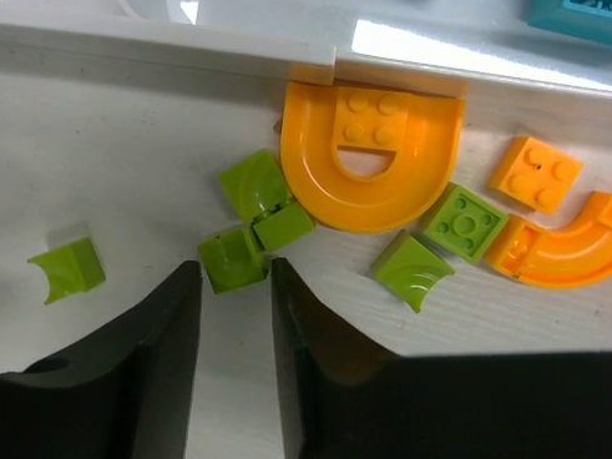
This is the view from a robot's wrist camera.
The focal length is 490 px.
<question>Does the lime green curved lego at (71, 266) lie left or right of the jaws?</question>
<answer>left</answer>
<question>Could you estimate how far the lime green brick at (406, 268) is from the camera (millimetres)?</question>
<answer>136</answer>
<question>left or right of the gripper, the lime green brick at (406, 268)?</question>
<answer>right</answer>
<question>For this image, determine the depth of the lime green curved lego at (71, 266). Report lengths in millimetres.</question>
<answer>152</answer>
